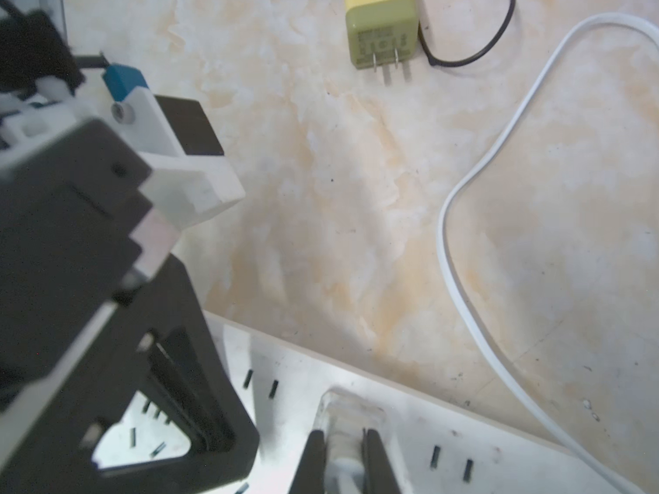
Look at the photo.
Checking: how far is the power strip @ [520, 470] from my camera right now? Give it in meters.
0.11 meters
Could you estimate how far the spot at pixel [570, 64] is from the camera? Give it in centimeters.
16 centimeters
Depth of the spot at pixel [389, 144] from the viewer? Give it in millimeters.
170 millimeters
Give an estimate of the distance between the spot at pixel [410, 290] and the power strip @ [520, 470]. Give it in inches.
3 inches
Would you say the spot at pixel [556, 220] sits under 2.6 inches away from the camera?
No
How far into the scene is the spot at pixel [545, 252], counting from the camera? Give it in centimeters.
14 centimeters
